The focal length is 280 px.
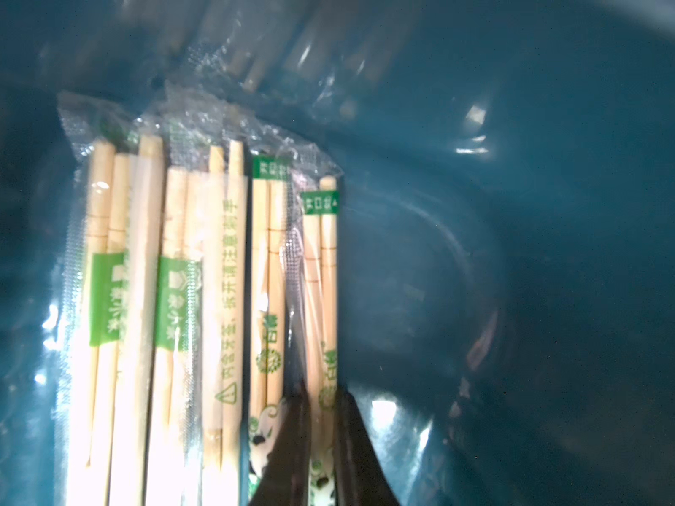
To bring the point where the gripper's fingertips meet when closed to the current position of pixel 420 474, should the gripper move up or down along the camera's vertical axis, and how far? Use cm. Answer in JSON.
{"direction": "down", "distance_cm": 2.4}

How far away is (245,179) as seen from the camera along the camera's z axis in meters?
0.080

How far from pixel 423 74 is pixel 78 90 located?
9.1 centimetres

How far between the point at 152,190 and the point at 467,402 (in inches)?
4.67

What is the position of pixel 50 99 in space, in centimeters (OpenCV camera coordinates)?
(-7.8, -3.9, 7.0)

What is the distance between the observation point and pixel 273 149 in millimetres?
80

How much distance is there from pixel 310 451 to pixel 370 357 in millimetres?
31

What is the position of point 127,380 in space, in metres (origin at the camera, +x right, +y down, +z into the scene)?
(-0.062, 0.035, 0.080)

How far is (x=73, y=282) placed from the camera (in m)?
0.077

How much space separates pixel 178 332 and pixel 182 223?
3.1 cm

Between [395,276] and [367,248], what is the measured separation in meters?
0.012

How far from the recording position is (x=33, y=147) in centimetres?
7.3

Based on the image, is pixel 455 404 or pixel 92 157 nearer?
pixel 92 157

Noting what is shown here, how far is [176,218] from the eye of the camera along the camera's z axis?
0.078 m

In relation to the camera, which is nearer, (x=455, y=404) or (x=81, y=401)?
(x=81, y=401)

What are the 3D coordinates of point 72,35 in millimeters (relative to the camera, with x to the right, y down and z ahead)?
(-67, -51, 66)

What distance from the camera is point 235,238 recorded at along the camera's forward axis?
8.0cm

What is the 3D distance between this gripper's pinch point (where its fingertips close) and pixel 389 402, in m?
0.024

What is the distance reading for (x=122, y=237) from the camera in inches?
3.05

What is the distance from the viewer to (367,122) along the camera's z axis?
77 millimetres

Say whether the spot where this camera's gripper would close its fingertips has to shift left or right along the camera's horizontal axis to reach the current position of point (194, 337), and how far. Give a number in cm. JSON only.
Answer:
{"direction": "left", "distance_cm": 3.6}

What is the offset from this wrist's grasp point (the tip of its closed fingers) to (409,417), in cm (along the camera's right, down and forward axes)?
(3.1, 0.3, 0.4)

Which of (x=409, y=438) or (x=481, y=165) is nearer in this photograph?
(x=481, y=165)

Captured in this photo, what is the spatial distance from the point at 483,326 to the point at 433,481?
56 millimetres

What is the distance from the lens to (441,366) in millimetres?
97
